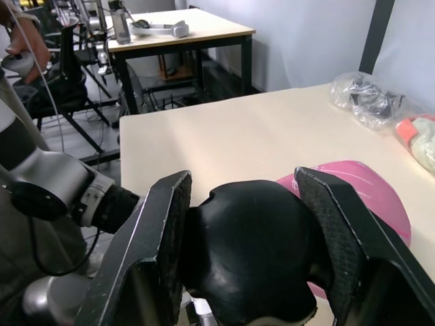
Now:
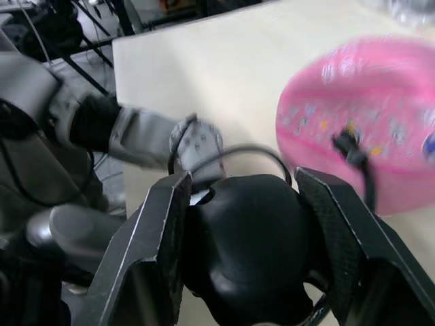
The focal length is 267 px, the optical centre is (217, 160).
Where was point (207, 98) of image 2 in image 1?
[201, 179]
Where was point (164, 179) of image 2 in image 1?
on the gripper
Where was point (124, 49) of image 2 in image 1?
[129, 125]
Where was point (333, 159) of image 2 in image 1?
hidden
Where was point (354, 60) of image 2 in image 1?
hidden
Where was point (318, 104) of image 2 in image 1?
hidden
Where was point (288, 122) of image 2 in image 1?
hidden
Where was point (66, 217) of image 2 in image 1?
[63, 285]
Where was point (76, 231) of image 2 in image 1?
[70, 300]
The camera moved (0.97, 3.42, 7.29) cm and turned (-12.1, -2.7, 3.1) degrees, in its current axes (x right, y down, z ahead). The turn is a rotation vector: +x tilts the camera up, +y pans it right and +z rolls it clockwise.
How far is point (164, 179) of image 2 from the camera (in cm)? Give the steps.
In image 1: it moves with the camera, so can't triangulate
Depth ~ 8.7 cm
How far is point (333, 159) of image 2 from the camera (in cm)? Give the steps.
In image 1: hidden, so can't triangulate
Depth ~ 25.0 cm
